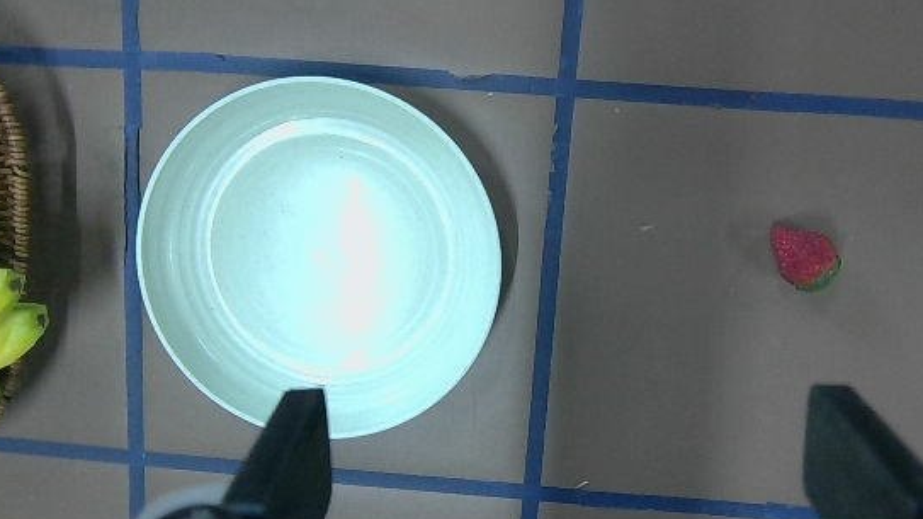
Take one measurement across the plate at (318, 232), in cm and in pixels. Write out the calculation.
True span ≈ 19.5 cm
Edge pixels: (138, 224), (498, 285)
Span in the image = √((498 - 138)² + (285 - 224)²) = 365 px
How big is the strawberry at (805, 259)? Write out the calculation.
True span ≈ 3.3 cm
Edge pixels: (774, 252), (840, 268)
Span in the image = √((840 - 774)² + (268 - 252)²) = 68 px
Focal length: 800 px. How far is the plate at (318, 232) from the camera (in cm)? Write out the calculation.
Depth = focal length · true span / span in the image = 800 · 19.5 / 365 = 42.7 cm
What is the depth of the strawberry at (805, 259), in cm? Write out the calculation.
Depth = focal length · true span / span in the image = 800 · 3.3 / 68 = 38.8 cm
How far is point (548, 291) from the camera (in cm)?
44.6
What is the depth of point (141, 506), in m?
0.484
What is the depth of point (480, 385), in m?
0.458
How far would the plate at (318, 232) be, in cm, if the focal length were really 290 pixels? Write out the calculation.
Depth = focal length · true span / span in the image = 290 · 19.5 / 365 = 15.5 cm
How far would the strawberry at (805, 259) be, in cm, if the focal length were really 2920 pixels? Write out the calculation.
Depth = focal length · true span / span in the image = 2920 · 3.3 / 68 = 141.7 cm
